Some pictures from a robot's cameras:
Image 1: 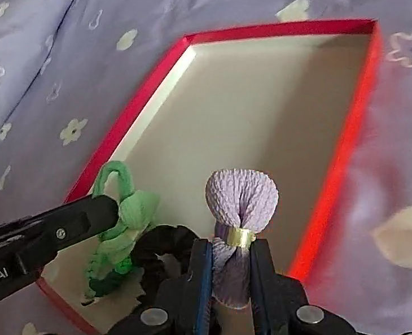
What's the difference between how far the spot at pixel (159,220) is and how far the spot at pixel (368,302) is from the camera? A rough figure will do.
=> 11 cm
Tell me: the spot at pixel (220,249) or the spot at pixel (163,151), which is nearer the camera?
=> the spot at pixel (220,249)
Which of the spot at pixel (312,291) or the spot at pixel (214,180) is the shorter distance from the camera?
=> the spot at pixel (214,180)
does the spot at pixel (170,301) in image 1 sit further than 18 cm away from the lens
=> no
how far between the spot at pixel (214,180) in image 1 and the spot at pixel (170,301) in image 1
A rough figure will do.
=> 5 cm
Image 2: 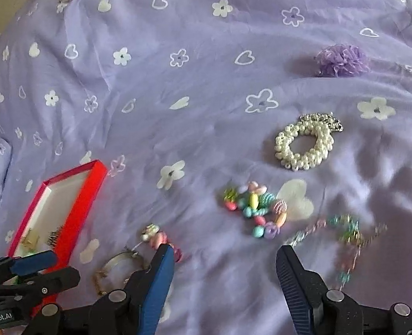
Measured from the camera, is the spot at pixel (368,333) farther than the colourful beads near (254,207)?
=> no
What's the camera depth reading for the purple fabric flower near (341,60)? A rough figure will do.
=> 26 cm
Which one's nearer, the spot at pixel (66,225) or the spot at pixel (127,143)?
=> the spot at pixel (66,225)
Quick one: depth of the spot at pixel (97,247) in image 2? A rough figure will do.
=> 26 cm
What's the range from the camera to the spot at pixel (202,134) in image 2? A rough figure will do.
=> 31 cm
